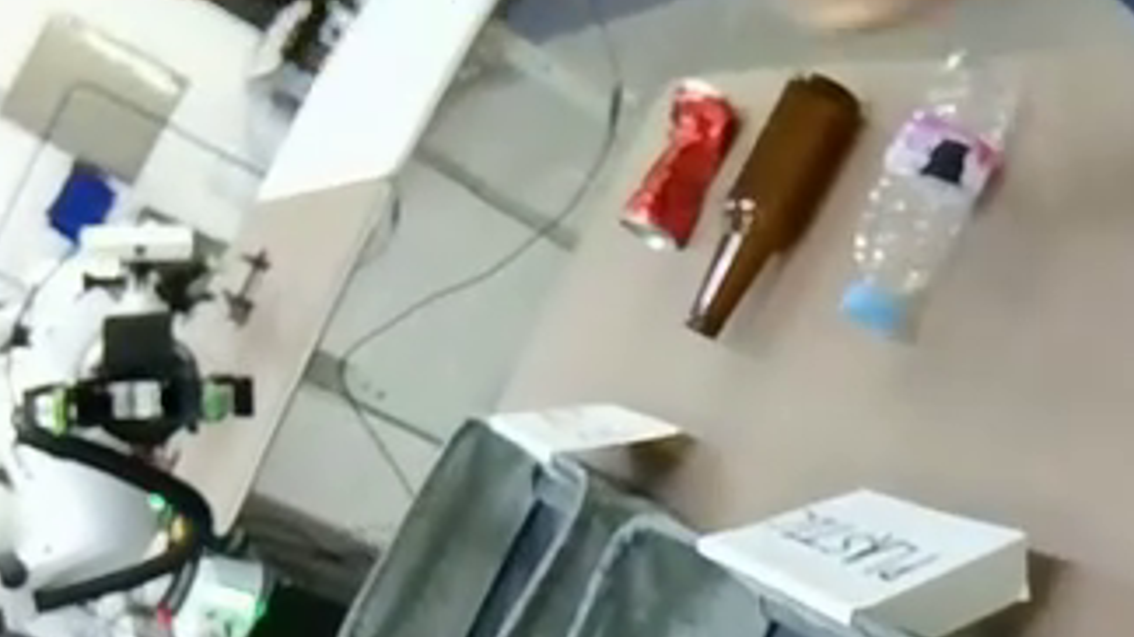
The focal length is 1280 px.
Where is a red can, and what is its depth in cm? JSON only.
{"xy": [663, 211], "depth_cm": 97.4}
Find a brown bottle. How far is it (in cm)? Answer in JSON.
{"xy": [803, 141], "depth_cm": 84.1}
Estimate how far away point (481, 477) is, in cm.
99.4
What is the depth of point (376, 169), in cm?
206.5
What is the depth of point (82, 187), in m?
4.638
